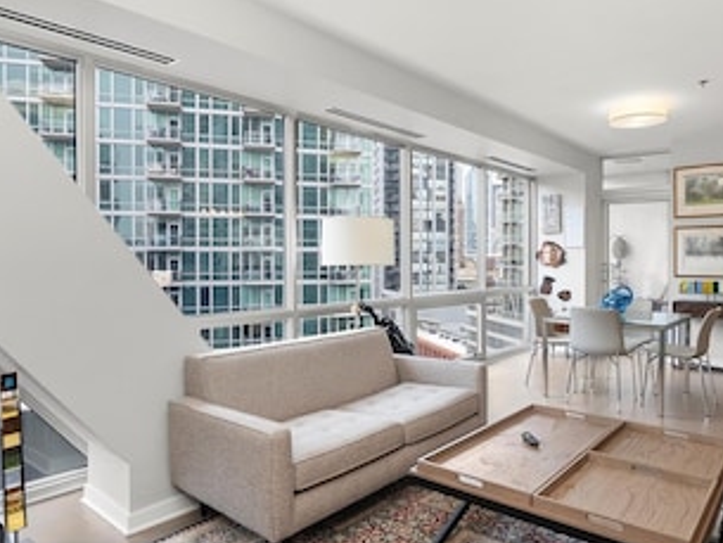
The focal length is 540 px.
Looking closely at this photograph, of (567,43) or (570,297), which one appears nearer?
(567,43)

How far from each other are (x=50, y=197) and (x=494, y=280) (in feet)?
17.6

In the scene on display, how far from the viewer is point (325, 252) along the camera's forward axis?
3388mm

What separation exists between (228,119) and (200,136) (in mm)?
274

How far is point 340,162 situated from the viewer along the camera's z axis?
4504mm

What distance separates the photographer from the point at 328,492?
7.98ft

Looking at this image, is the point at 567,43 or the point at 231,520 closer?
the point at 231,520

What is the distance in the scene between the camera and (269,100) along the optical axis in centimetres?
386

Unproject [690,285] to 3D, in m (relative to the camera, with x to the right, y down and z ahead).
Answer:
(3.98, 0.17, 6.19)

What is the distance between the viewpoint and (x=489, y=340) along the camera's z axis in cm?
683

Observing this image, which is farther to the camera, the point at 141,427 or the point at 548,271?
the point at 548,271

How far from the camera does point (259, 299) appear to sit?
3915mm

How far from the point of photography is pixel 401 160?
17.5ft

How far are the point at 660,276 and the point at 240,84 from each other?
6.04 metres

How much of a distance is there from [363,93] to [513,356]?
14.6 feet

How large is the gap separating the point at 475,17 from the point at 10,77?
2529mm

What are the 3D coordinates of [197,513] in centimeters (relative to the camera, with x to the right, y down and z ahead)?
(-82, 124, 282)

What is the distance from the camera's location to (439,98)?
437 centimetres

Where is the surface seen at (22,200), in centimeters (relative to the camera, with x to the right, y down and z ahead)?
(-137, -29, 233)

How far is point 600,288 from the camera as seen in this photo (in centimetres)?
731

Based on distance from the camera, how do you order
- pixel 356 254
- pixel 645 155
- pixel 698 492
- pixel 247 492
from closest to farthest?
pixel 698 492 < pixel 247 492 < pixel 356 254 < pixel 645 155

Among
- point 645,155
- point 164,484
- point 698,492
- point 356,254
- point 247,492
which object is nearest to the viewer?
point 698,492

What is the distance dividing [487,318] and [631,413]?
246cm
